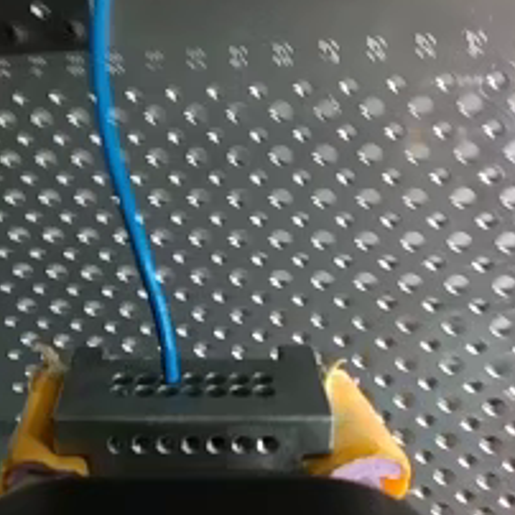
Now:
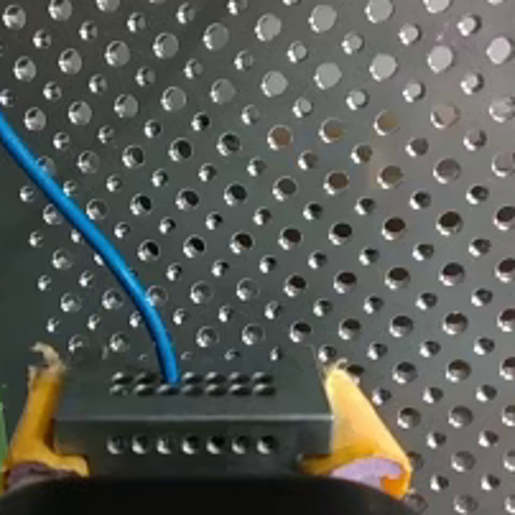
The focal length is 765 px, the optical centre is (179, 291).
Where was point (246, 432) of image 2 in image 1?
moved
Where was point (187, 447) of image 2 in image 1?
moved
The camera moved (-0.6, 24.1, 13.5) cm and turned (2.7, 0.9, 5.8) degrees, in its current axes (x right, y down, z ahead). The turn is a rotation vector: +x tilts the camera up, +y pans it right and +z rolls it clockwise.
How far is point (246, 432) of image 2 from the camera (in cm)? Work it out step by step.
Same point in image 1: it moved, so can't triangulate
Depth ≈ 11.3 cm
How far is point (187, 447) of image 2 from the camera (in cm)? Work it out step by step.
Same point in image 1: it moved, so can't triangulate
Depth ≈ 11.5 cm
